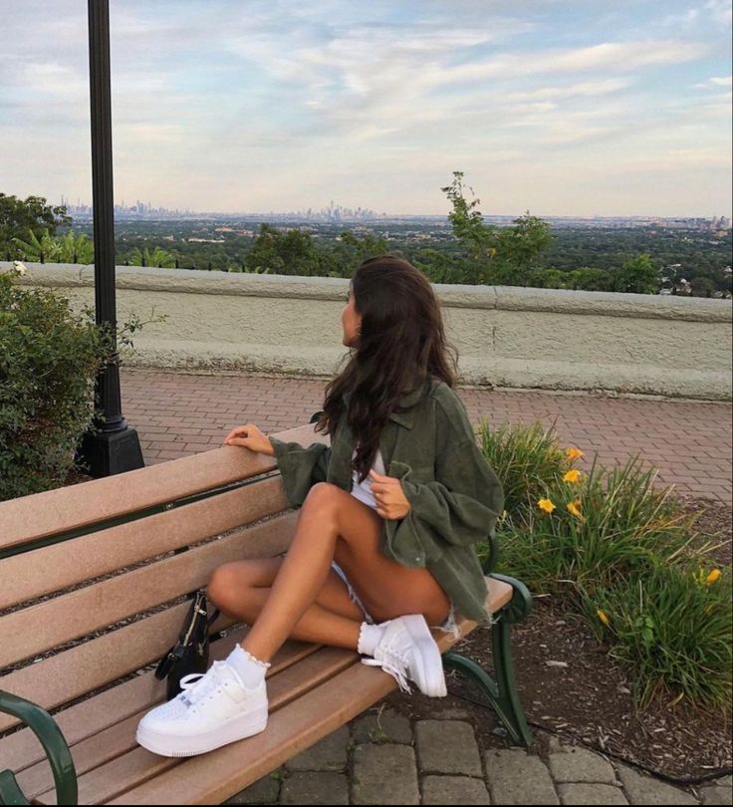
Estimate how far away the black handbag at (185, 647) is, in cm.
222.1
